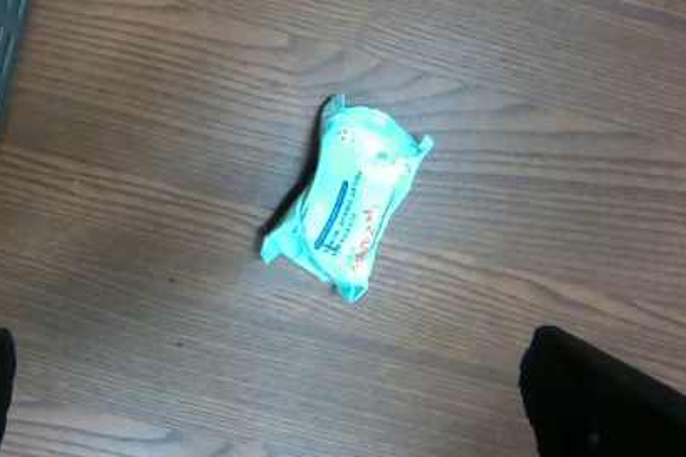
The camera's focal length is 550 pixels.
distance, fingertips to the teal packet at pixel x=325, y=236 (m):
0.262
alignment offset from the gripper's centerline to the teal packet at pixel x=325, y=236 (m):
right: 0.040, then down: 0.129
